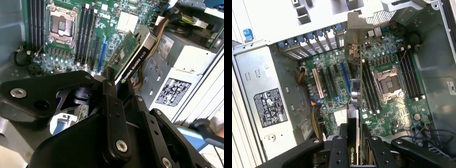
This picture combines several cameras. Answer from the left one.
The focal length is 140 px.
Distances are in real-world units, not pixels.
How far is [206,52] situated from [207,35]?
0.168 feet

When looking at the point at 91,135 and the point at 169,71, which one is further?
the point at 169,71

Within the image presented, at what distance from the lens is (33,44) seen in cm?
37.1

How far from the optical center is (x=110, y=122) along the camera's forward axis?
0.239 feet

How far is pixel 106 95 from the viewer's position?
3.86 inches

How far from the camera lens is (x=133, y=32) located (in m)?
0.353

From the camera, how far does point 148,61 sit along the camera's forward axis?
1.198ft

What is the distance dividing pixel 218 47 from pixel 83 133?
0.288 m

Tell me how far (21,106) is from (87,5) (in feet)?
1.028

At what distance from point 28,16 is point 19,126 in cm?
36.7

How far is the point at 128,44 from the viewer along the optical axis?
0.147m

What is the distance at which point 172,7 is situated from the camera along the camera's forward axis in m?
0.297

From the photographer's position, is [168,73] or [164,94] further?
[164,94]

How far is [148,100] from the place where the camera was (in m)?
0.319

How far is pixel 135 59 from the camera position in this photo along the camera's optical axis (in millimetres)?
125

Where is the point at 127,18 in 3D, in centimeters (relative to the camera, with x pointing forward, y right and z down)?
(33.7, 3.8, -16.0)

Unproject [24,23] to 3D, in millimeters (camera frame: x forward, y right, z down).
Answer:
(343, -219, -151)

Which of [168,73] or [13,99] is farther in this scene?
[168,73]

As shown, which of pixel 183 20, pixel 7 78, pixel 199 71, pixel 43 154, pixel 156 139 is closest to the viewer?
pixel 43 154

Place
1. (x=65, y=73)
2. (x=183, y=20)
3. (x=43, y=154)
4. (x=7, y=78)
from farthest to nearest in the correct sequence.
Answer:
1. (x=7, y=78)
2. (x=183, y=20)
3. (x=65, y=73)
4. (x=43, y=154)

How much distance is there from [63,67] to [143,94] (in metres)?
0.245

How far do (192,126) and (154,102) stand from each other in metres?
0.384

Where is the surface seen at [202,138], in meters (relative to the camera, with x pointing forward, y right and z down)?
(0.539, 0.357, 0.214)
